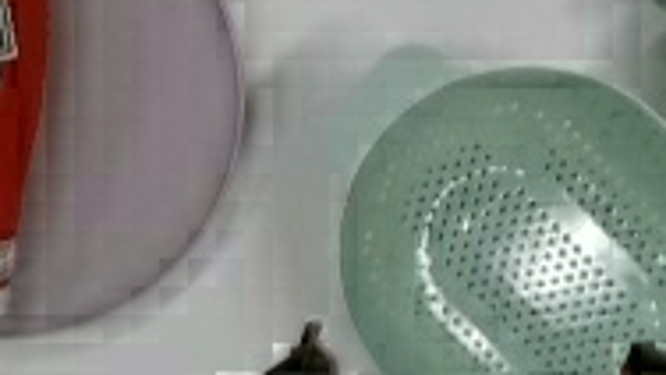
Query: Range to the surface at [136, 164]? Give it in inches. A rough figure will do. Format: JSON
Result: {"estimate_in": 22}
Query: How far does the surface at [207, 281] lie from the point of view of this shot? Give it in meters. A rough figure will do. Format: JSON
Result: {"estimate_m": 0.58}
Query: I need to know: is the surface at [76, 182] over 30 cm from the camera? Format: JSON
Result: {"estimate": true}
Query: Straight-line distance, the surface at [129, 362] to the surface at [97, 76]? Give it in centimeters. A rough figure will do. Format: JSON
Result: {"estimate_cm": 15}
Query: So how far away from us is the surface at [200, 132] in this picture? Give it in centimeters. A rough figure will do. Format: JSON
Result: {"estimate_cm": 57}
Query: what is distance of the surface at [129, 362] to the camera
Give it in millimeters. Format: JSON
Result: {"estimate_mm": 574}
